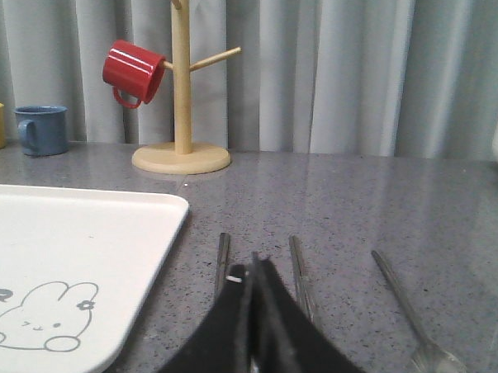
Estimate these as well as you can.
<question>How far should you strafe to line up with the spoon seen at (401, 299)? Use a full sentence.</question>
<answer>The lateral shift required before the jaws line up with the spoon seen at (401, 299) is 11.0 centimetres right.</answer>
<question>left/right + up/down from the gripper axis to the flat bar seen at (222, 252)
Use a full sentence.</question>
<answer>The in-plane displacement from the gripper axis to the flat bar seen at (222, 252) amounts to 2.5 centimetres left and 11.3 centimetres down.</answer>
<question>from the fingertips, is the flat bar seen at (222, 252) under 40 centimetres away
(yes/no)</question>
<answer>Yes</answer>
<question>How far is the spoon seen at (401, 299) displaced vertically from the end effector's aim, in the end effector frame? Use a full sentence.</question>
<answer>In the wrist view, the vertical jog that puts the tool tip in line with the spoon seen at (401, 299) is 11.5 centimetres down.</answer>
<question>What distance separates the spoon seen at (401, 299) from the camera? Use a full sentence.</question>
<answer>The spoon seen at (401, 299) has a depth from the camera of 30.1 centimetres.</answer>
